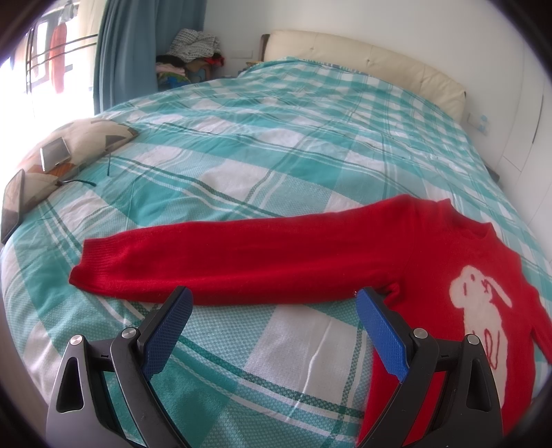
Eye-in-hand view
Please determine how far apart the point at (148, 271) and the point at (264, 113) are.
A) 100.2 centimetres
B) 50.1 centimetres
B
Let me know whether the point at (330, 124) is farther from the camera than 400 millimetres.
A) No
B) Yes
B
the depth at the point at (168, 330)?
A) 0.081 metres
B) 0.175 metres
A
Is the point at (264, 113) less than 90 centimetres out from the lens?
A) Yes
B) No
A
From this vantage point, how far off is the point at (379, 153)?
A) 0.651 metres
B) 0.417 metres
B
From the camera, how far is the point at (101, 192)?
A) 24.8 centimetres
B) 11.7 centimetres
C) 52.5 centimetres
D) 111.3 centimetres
A
